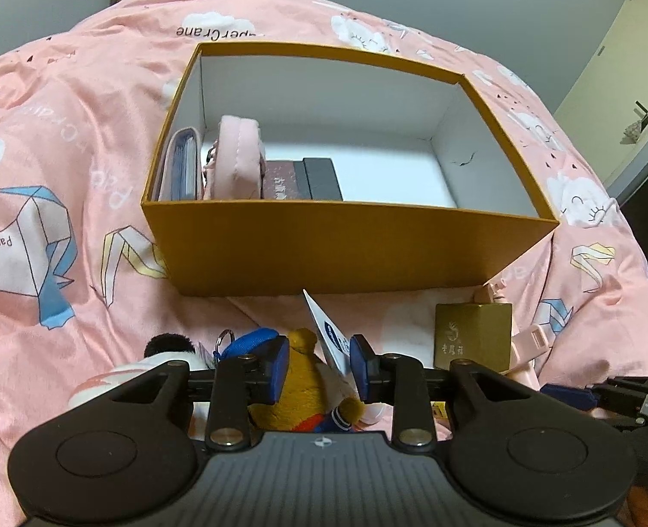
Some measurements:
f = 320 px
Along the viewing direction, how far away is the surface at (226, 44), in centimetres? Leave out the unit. 25.0
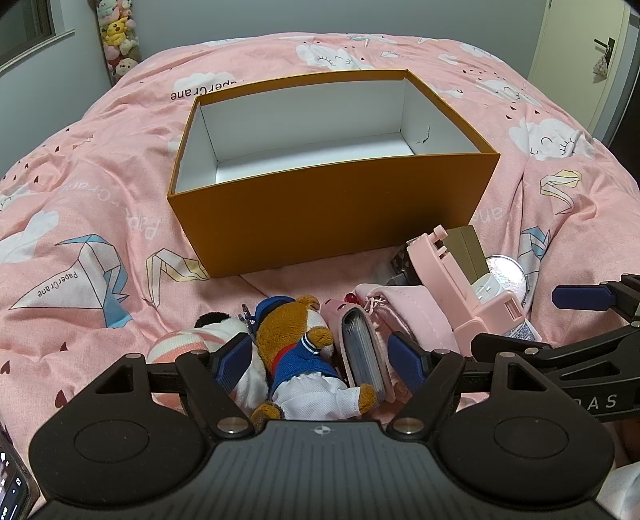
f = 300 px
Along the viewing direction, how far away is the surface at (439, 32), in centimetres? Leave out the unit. 151.5
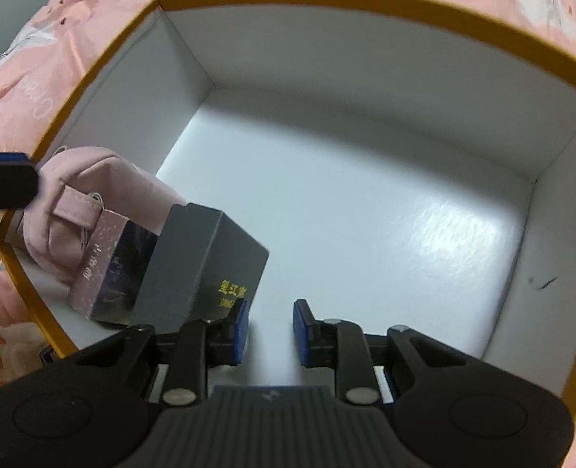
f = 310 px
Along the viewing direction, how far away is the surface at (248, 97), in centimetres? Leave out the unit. 25.8
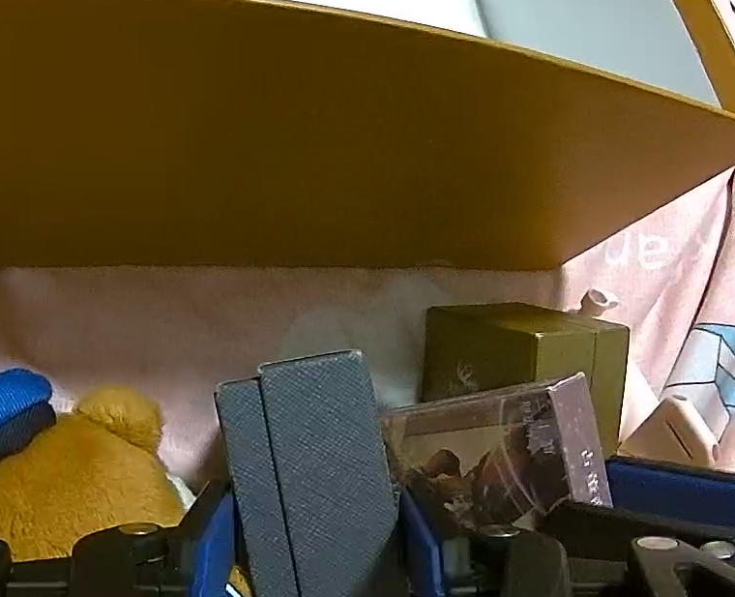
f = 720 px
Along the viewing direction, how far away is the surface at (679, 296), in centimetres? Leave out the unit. 31.5
